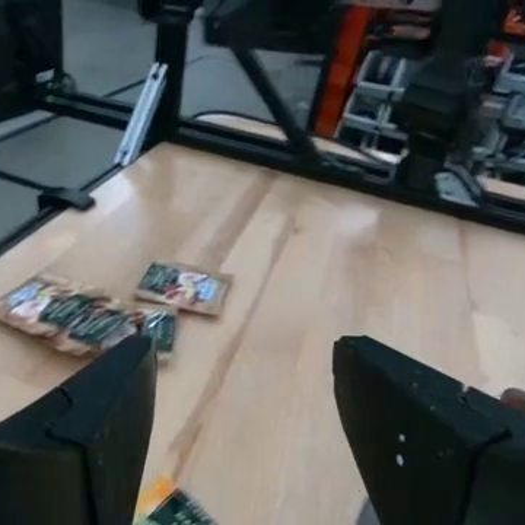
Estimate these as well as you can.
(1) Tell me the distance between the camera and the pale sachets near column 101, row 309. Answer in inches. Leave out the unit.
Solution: 14.3
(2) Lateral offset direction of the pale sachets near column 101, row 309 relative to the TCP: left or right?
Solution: left
